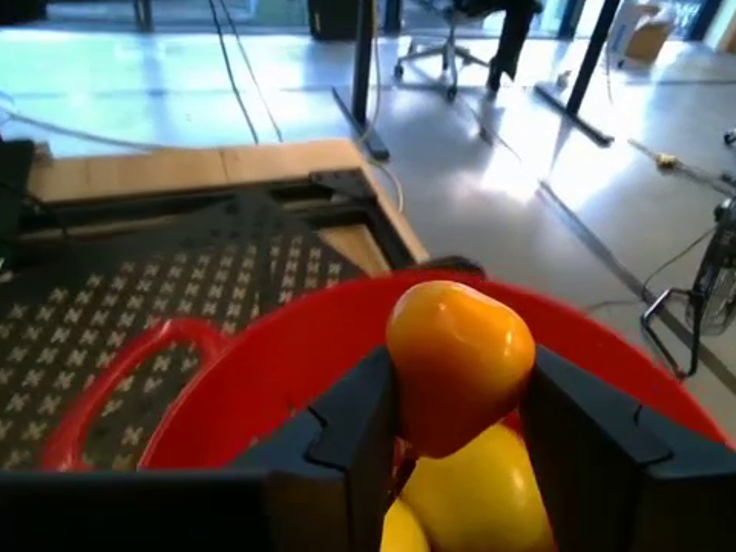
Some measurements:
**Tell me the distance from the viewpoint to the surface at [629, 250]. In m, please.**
Estimated at 1.96 metres.

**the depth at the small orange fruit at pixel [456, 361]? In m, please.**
Somewhere near 0.09 metres.

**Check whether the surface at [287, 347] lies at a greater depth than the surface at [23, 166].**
nope

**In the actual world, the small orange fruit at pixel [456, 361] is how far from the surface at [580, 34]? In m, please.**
The distance is about 4.69 metres.

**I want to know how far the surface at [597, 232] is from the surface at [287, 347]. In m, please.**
Looks like 2.14 metres.

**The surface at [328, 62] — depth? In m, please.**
3.10 metres, roughly.

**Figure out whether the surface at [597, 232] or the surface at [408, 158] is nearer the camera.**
Going with the surface at [597, 232].

